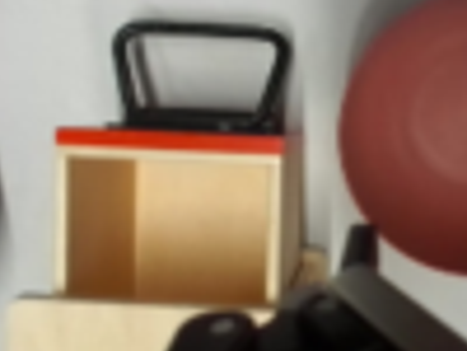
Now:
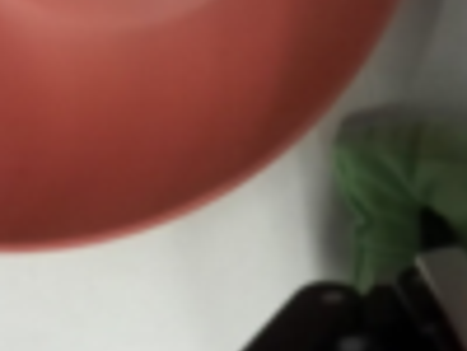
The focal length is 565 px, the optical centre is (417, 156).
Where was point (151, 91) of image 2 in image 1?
out of view
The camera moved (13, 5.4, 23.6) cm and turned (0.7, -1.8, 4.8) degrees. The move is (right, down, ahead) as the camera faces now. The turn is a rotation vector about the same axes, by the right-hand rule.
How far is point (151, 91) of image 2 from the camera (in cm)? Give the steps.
Match in image 1: out of view, so can't triangulate
Depth: about 14.6 cm
